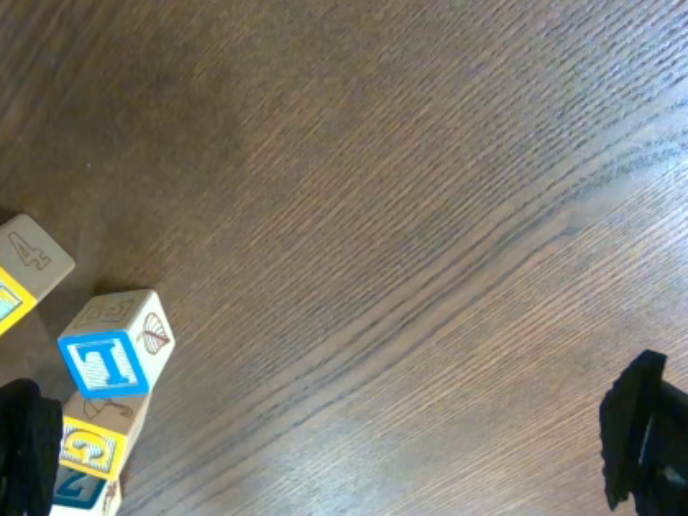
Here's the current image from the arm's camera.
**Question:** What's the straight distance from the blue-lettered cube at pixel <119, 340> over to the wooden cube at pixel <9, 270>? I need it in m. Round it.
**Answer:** 0.05 metres

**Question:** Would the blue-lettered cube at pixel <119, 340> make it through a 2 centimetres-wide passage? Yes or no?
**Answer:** no

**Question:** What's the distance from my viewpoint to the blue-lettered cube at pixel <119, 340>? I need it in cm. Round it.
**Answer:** 20 centimetres

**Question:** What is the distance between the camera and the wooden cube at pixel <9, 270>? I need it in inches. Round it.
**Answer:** 8 inches

